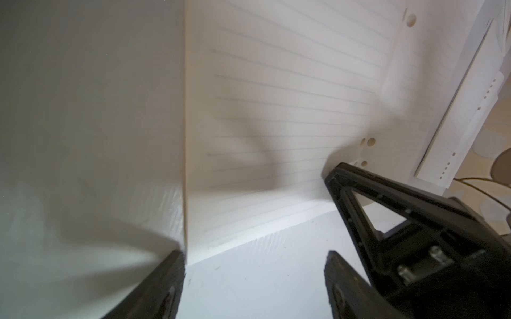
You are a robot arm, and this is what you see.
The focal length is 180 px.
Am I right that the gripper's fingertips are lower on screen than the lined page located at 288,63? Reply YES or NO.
YES
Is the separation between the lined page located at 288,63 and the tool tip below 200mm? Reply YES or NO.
YES
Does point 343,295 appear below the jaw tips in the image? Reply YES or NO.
YES
